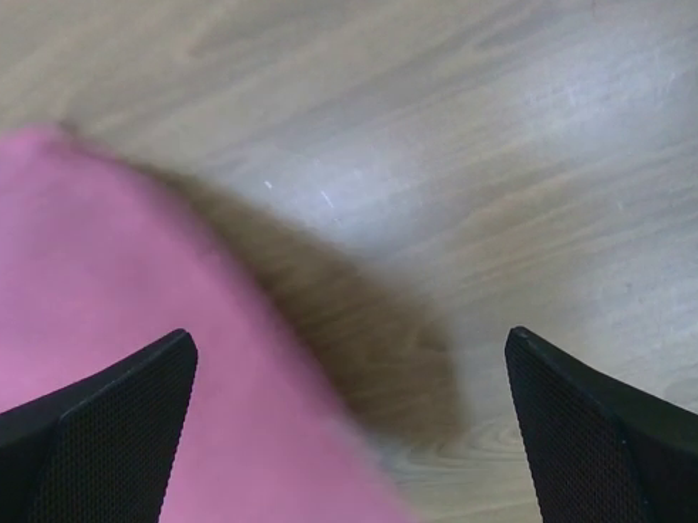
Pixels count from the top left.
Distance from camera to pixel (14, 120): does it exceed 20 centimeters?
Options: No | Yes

Yes

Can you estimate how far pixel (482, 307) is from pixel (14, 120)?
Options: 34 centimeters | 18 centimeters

34 centimeters

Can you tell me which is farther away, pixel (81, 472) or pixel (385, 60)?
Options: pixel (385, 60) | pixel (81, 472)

pixel (385, 60)

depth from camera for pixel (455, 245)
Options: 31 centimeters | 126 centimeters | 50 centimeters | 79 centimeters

31 centimeters

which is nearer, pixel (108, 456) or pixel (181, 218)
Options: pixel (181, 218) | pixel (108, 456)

pixel (108, 456)

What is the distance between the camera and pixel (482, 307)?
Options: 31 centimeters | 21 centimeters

31 centimeters

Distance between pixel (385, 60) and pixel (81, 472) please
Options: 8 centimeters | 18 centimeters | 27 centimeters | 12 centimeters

27 centimeters

